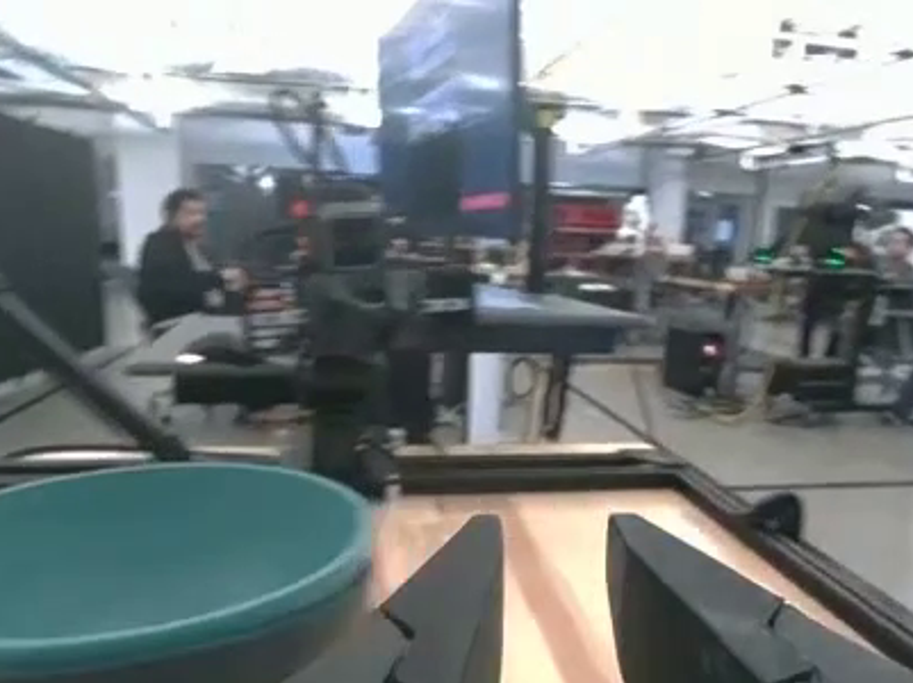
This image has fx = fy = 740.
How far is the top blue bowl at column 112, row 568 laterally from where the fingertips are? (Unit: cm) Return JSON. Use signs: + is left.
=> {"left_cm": 15.3}
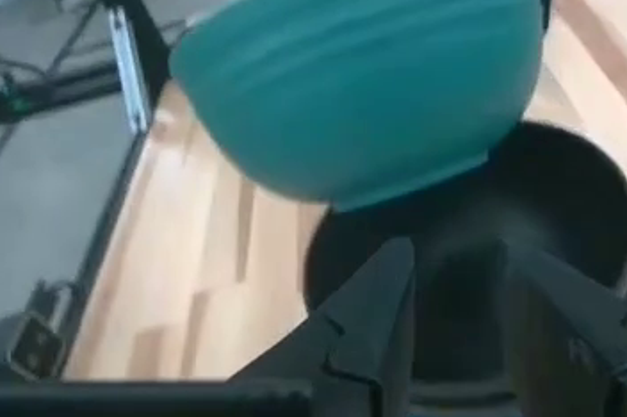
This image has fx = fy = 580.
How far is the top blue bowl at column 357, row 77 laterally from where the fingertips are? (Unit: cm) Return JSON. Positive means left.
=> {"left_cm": 2.2}
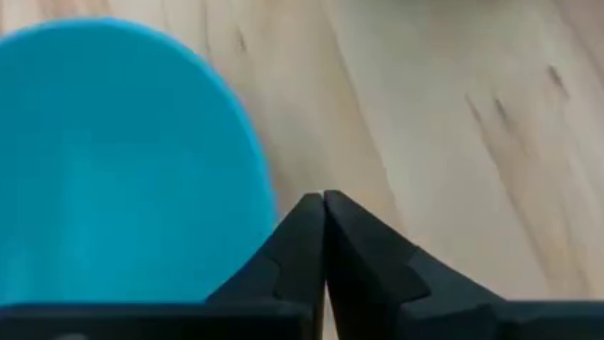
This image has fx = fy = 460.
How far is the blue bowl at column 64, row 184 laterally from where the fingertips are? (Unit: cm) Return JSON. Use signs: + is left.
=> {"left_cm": 9.9}
